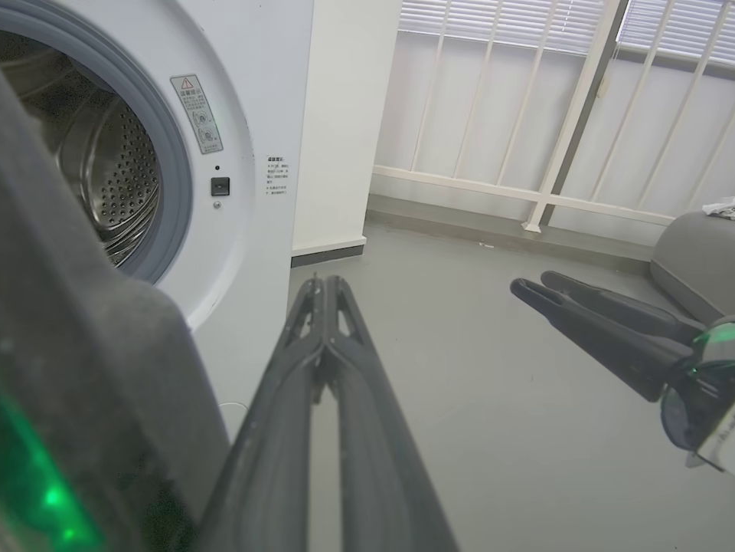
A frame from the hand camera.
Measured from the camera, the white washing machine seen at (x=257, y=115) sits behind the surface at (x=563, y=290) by 13.0 centimetres.
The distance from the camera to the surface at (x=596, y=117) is 126.6 centimetres.
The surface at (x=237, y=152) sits 42.2 centimetres from the camera.
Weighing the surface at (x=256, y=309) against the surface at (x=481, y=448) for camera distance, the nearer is the surface at (x=256, y=309).
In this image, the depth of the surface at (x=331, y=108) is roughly 111.2 centimetres.
